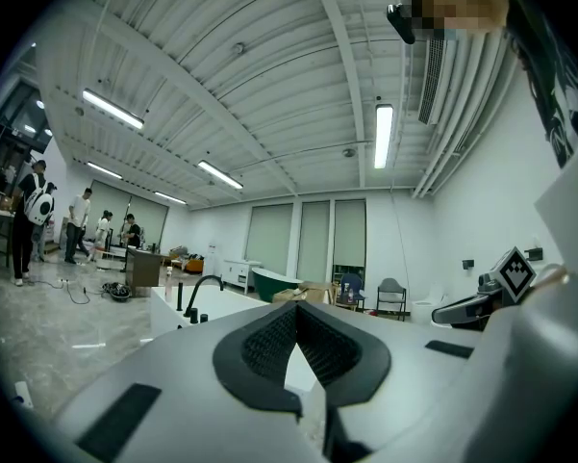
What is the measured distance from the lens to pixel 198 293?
124.4 cm

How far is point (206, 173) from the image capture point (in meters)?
3.382

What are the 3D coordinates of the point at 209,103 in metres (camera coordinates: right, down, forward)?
(-1.051, -1.655, 1.390)

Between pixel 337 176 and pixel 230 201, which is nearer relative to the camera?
pixel 337 176

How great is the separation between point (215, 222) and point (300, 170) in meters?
3.781

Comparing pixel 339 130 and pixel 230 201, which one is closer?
pixel 339 130

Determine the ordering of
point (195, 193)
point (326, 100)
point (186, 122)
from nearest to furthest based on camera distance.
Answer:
point (326, 100)
point (186, 122)
point (195, 193)

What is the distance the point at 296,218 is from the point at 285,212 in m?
0.474

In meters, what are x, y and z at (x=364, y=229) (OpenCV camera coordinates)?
(1.748, -0.042, 3.163)

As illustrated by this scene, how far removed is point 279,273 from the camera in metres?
3.855

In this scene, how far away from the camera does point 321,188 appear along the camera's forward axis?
346.4 centimetres

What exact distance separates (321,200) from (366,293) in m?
2.466

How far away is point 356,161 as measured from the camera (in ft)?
8.134

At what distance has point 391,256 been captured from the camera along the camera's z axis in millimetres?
2684

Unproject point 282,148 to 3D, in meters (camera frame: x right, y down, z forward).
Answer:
(-0.131, -1.517, 2.452)

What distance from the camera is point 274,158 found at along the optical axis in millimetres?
2419

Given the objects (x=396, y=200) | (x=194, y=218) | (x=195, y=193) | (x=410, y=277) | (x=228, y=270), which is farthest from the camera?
(x=194, y=218)

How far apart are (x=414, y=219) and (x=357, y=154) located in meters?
1.928

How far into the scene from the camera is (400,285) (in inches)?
97.63

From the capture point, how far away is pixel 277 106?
160.1cm

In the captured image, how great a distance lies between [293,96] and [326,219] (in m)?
2.747

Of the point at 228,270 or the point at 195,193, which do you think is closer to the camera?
the point at 228,270

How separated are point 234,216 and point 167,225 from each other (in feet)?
9.421
